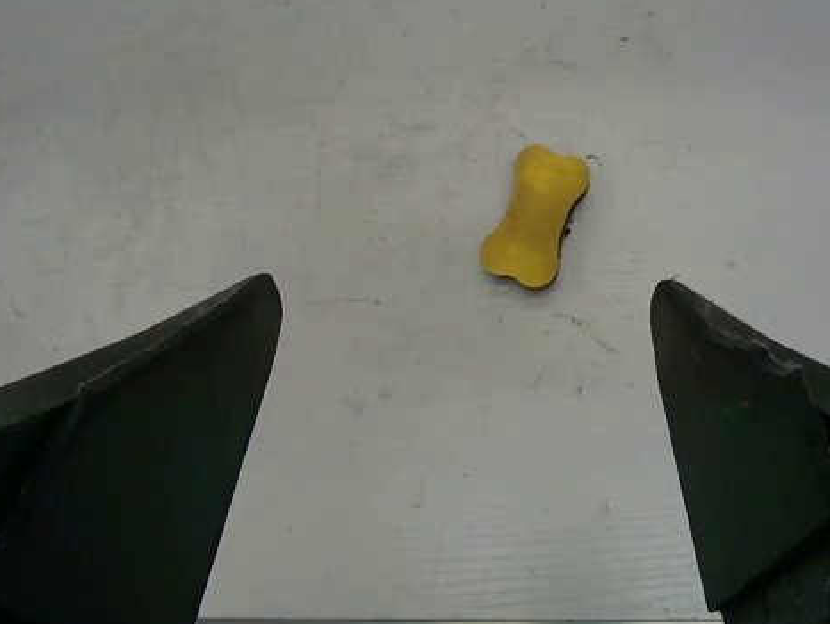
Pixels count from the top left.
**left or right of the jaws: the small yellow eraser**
The answer is right.

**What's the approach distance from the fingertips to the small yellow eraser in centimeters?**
Estimated 12.9 cm.

